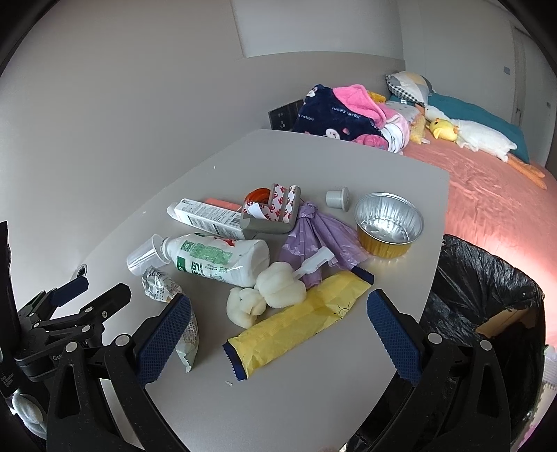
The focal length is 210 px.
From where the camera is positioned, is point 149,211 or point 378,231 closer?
point 378,231

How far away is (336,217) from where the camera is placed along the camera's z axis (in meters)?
0.268

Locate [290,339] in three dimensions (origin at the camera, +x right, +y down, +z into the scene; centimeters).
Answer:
(0.9, 8.6, 15.8)

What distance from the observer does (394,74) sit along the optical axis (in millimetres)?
1227

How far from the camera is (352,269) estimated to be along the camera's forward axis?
0.201 metres

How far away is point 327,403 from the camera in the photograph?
0.425 feet

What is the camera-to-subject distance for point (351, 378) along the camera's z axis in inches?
5.54

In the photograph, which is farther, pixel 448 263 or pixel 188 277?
pixel 448 263

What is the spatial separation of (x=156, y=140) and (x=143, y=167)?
0.197 ft

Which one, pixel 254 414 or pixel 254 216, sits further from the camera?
pixel 254 216

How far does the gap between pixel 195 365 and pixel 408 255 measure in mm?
253

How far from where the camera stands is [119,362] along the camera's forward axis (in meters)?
0.047

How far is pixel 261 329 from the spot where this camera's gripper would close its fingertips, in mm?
57

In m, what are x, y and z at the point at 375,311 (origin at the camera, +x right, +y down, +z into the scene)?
(0.048, 0.038, 0.094)

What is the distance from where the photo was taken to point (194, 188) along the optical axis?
385 millimetres

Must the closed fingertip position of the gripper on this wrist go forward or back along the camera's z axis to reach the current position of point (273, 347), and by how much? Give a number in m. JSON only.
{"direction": "forward", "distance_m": 0.024}

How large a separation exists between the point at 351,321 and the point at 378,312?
0.098 meters

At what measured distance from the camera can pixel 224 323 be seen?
195 millimetres

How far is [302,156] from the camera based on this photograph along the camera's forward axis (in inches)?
15.58

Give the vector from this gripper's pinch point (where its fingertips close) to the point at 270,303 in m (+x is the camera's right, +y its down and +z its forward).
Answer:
(-0.008, 0.023, 0.049)

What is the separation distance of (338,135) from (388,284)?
1.558 feet

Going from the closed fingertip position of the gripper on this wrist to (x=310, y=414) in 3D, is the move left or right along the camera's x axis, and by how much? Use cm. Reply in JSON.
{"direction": "right", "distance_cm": 2.4}

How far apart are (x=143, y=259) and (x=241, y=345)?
17.9 centimetres

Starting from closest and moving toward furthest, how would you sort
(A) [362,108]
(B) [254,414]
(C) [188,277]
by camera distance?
(B) [254,414]
(C) [188,277]
(A) [362,108]

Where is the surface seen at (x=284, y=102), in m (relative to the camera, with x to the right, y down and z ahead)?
(0.016, -0.415, 0.584)

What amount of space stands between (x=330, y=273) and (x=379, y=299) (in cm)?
12.5

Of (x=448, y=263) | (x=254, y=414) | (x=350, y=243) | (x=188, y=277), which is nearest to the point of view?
(x=254, y=414)
